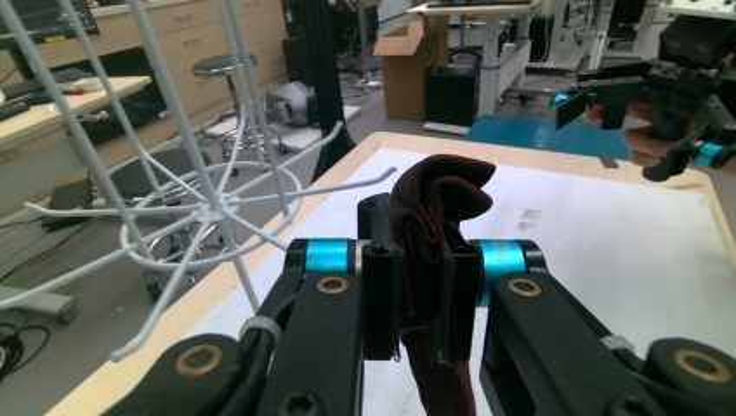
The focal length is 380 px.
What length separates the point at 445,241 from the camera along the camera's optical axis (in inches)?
3.57

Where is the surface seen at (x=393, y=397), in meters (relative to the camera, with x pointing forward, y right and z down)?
(0.324, 0.021, 0.164)

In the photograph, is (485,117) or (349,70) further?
(349,70)

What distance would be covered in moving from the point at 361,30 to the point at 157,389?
3790 millimetres

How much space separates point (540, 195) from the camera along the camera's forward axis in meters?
0.553

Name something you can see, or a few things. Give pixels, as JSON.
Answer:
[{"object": "dark maroon fabric band", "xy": [429, 260]}]

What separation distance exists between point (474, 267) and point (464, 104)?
7.512 feet

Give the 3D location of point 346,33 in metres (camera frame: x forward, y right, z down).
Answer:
(3.532, -0.207, -1.642)

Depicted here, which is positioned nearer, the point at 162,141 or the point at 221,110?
the point at 162,141

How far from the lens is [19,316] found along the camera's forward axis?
135.3 centimetres

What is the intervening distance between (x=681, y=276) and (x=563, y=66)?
3162 mm

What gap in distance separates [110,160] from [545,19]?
337.5 centimetres

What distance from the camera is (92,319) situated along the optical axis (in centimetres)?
131.2

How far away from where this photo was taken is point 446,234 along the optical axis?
0.310 ft

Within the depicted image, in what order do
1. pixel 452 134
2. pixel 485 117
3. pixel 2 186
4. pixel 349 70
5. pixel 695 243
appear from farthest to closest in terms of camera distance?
1. pixel 349 70
2. pixel 452 134
3. pixel 485 117
4. pixel 2 186
5. pixel 695 243

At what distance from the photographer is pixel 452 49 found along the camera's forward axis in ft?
12.237

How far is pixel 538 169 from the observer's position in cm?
63.8

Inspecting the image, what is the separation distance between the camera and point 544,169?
637mm
